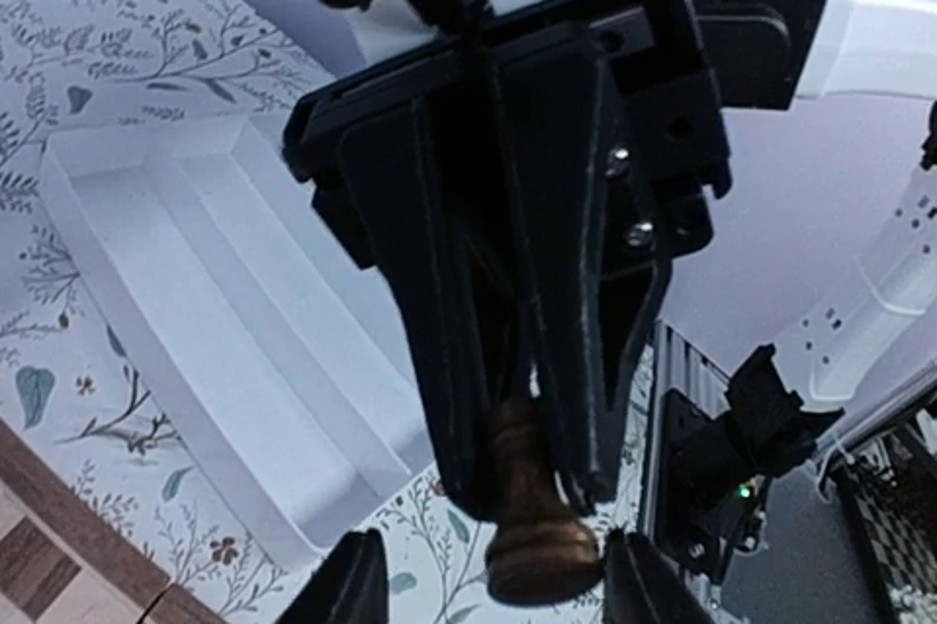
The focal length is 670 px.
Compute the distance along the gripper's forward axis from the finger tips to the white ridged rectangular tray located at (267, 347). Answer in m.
0.229 meters
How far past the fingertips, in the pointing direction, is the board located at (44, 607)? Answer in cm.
3.5 centimeters
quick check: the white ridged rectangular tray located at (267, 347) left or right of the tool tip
Left
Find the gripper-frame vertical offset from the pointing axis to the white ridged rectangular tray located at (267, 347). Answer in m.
Down: 0.129 meters
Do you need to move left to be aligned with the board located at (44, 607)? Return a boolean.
True
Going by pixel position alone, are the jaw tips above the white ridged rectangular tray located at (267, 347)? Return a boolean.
False
